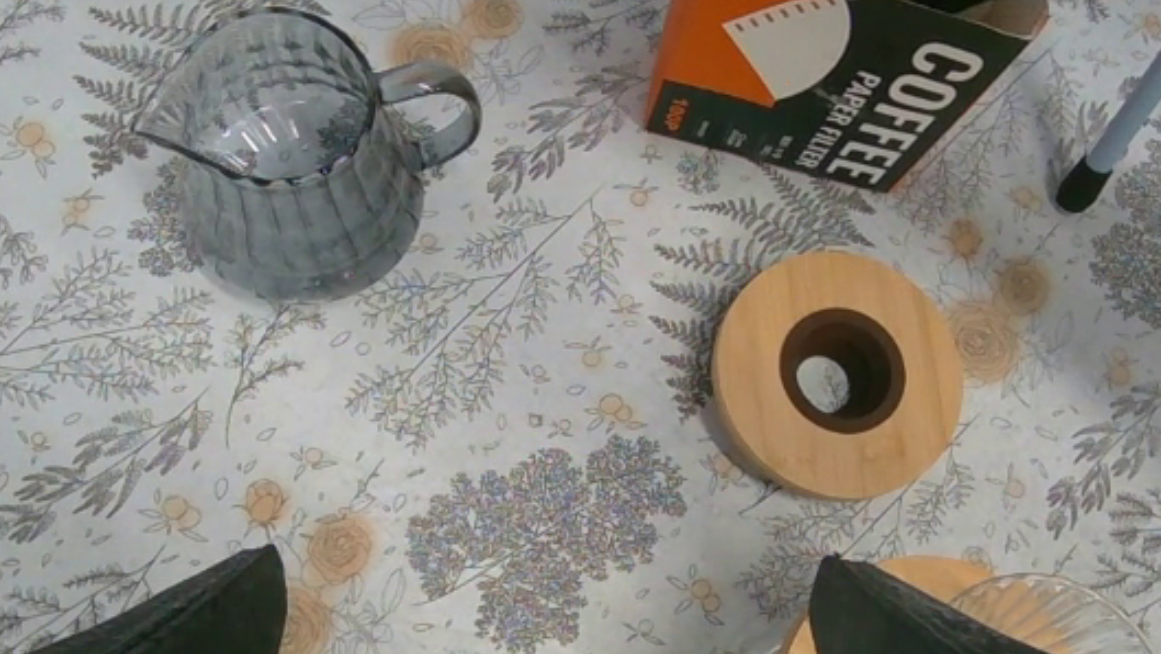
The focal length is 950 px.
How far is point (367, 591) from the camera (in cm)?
41.9
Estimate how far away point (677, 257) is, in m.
0.470
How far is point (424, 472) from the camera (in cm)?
43.3
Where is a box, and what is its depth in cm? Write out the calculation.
Location: (819, 75)
Edge pixels: (663, 33), (977, 97)
Span in the image = √((977 − 663)² + (97 − 33)²) = 320 px
True span ≈ 13.7 cm
Depth = focal length × true span ÷ span in the image = 950 × 13.7 ÷ 320 = 40.7 cm
